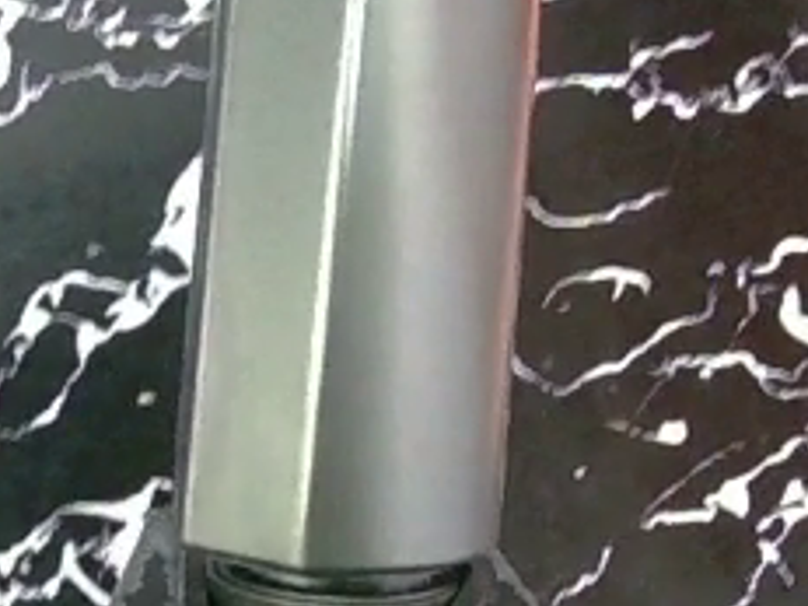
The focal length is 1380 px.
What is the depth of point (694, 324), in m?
0.332
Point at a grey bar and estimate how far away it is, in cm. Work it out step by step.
Location: (383, 12)
Edge pixels: (226, 26), (533, 52)
Apparent size = √((533 - 226)² + (52 - 26)²) = 308 px
Real size ≈ 2.6 cm
Distance = focal length × real size / apparent size = 1380 × 2.6 / 308 = 11.6 cm
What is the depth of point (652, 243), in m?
0.336
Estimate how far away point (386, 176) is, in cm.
11.0
